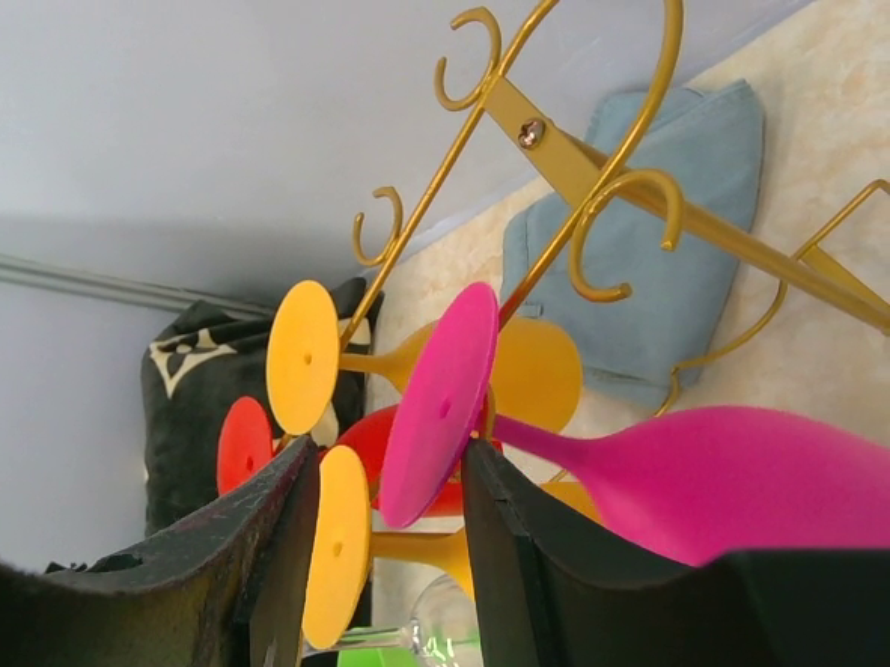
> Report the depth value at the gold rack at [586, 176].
6.3 in from the camera.
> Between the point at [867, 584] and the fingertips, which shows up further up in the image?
In the image, the fingertips appear further up.
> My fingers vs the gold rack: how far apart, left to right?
Looks like 2.1 in right.
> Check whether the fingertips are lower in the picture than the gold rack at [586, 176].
Yes.
